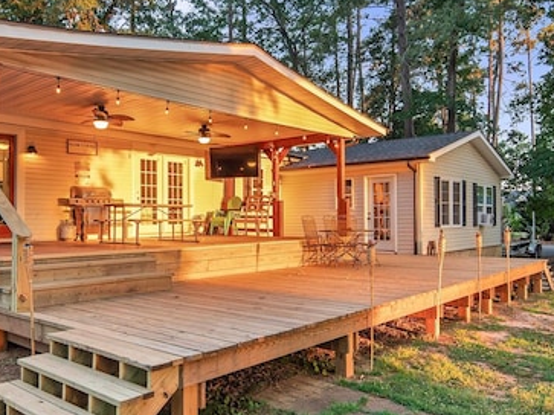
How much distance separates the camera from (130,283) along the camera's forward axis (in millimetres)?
5521

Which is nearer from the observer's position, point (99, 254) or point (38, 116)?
point (99, 254)

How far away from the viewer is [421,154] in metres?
11.8

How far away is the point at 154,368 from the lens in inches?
111

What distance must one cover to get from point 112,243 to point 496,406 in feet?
20.6

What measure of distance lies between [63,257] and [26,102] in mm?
3148

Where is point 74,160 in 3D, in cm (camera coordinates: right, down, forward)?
(-367, -83, 898)

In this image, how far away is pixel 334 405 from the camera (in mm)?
3788

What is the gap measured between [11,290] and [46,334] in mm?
938

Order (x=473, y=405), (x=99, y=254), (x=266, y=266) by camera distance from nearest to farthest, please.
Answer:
(x=473, y=405) → (x=99, y=254) → (x=266, y=266)

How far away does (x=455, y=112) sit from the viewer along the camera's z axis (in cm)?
2058

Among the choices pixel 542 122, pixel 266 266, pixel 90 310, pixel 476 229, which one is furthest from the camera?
pixel 542 122

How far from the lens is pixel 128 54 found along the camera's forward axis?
19.4 feet

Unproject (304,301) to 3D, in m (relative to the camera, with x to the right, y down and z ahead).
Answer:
(0.29, 0.99, 5.09)

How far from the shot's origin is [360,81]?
81.6 feet

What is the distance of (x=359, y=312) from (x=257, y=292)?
1.55 metres

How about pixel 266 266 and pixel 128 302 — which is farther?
pixel 266 266

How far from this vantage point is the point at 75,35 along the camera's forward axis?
5.30m

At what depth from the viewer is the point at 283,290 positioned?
5.87 m

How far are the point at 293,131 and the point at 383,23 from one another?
1649 centimetres

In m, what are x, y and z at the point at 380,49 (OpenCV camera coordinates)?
(5.03, -7.61, 24.02)

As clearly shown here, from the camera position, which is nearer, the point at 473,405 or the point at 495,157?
the point at 473,405

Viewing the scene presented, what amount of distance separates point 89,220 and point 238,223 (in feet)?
13.0
